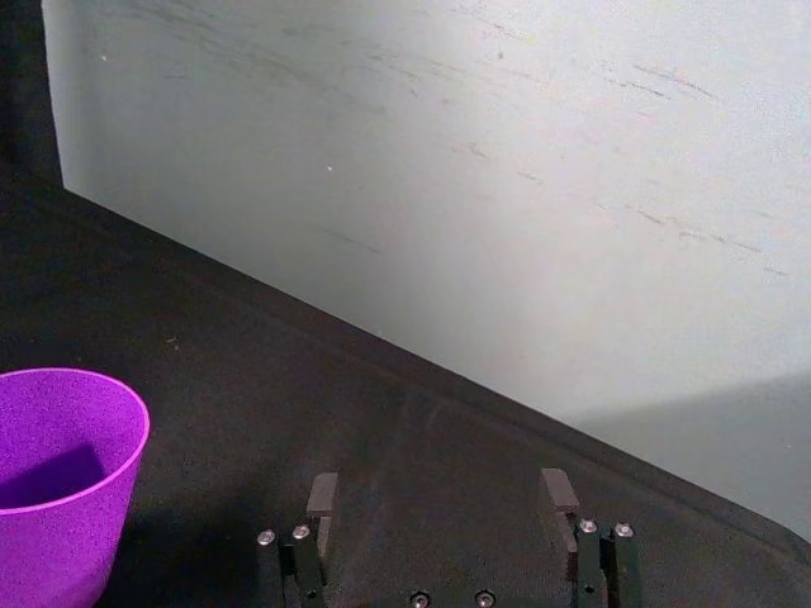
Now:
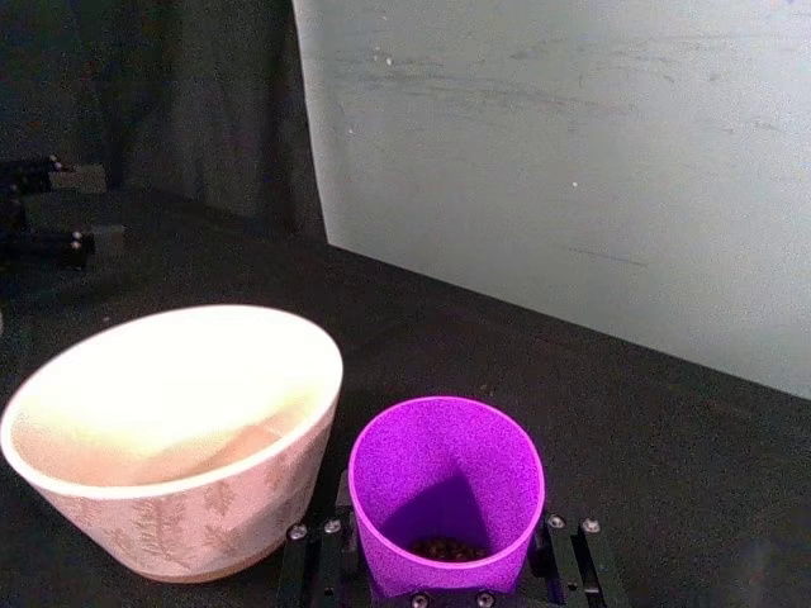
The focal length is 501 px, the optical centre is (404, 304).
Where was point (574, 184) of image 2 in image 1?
[329, 168]
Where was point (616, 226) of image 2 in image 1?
[360, 214]
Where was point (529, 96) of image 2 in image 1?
[295, 74]
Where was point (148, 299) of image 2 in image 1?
out of view
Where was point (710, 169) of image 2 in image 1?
[436, 179]
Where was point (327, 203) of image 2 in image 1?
[67, 134]
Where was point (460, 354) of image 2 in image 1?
[156, 309]
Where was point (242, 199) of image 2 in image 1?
out of view
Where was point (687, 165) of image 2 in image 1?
[420, 171]
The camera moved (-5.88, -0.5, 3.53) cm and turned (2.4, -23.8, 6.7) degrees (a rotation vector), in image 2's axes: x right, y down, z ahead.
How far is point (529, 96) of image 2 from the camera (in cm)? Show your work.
In image 1: (295, 74)
Lens distortion: small
Without the rotation = (295, 74) rotated by (-2.4, 23.8, -6.7) degrees = (481, 104)
Disparity in x = 481 - 529 = -48 px
Pixels from centre = 481 - 404 = 77 px
Depth = (focal length · move right - pixels from centre · move ahead) / disparity = (501 · (-5.88) - 77 · 3.53) / (-48) = (-2945.88 - 271.81) / (-48) = -3217.69 / (-48) = 67.0 cm
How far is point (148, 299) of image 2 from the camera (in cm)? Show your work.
In image 1: out of view, so can't triangulate
Depth by eye ≈ 45.1 cm
